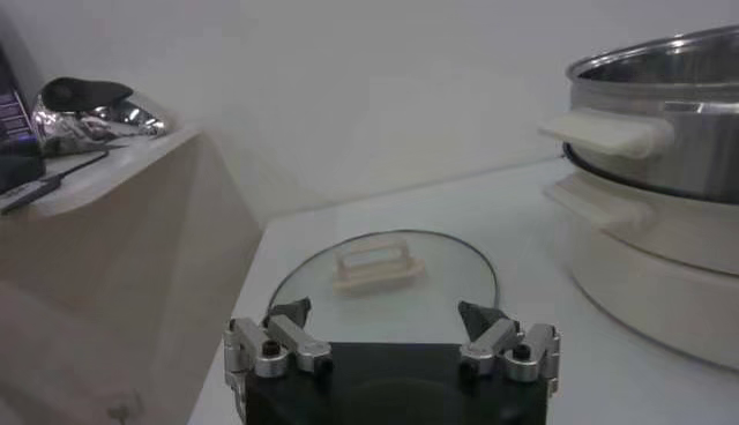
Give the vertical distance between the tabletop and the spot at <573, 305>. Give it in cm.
0.0 centimeters

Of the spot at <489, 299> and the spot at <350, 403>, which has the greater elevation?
the spot at <350, 403>

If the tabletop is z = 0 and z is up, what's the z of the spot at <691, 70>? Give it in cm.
18.6 centimeters

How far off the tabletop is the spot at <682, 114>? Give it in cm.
20.8 centimeters

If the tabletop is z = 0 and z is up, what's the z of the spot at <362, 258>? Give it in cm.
5.1 centimeters

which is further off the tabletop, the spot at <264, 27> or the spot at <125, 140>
the spot at <264, 27>

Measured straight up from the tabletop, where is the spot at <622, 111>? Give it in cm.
20.6 centimeters

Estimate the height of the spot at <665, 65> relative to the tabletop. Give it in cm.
19.7 centimeters

